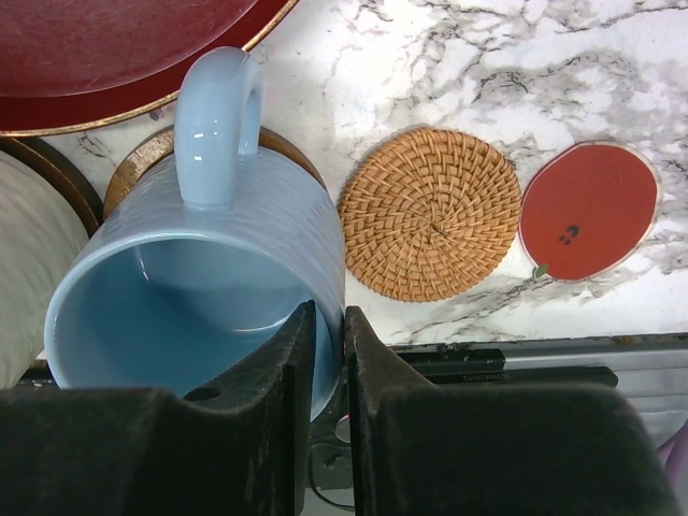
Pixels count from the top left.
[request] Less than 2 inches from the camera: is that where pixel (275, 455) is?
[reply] No.
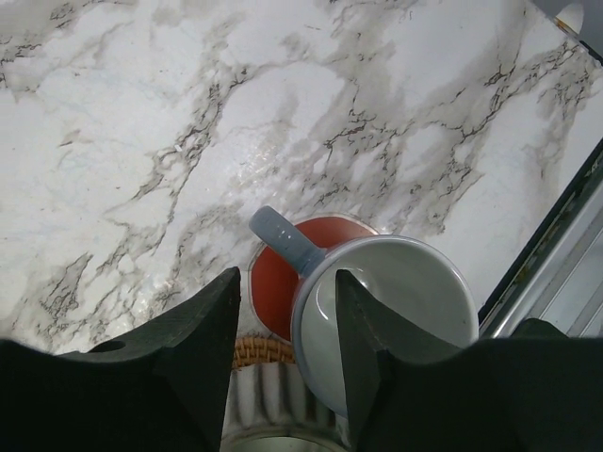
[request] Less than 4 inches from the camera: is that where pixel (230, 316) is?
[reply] No.
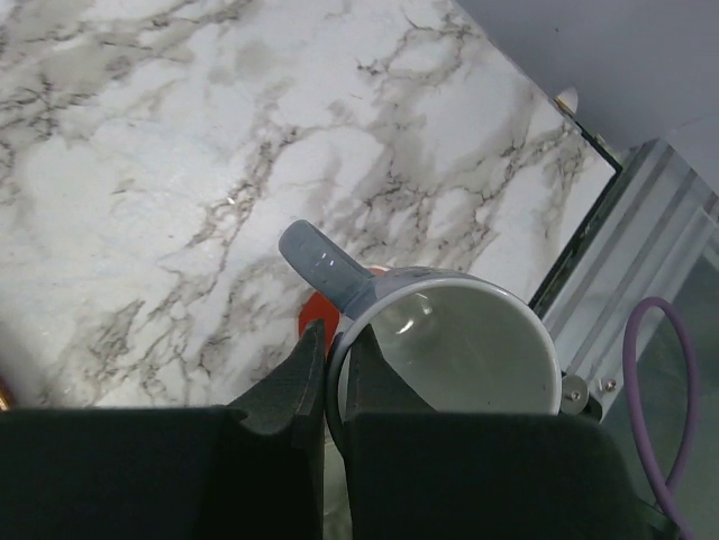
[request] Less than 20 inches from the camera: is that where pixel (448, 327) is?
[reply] Yes.
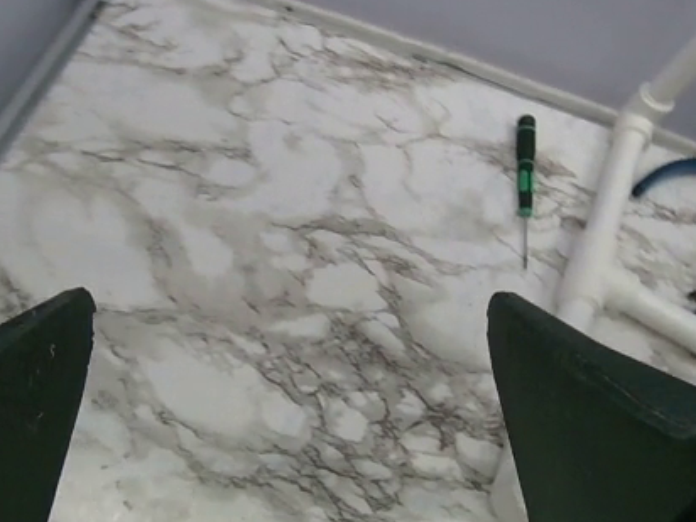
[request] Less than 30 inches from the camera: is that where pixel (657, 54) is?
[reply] Yes.
